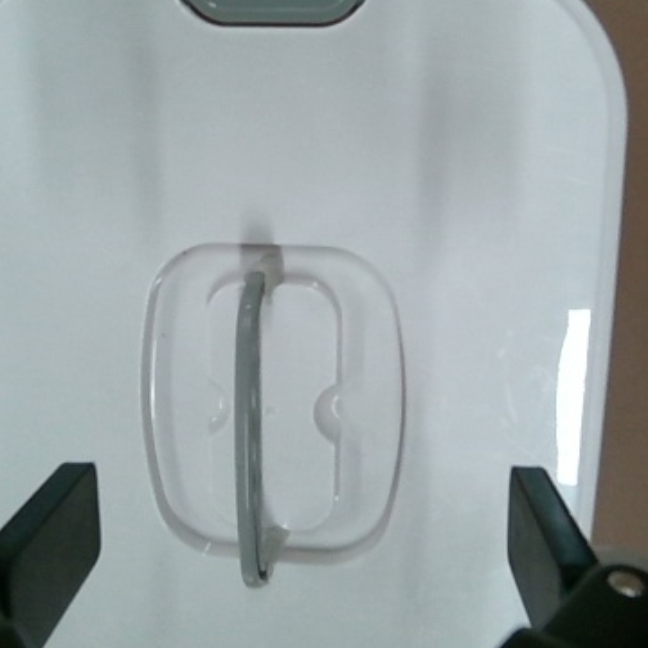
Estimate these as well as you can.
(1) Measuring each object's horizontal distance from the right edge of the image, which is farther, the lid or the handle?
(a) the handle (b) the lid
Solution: b
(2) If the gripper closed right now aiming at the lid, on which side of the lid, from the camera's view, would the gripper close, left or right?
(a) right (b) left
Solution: a
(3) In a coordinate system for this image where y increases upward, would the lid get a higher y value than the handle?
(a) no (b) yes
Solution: b
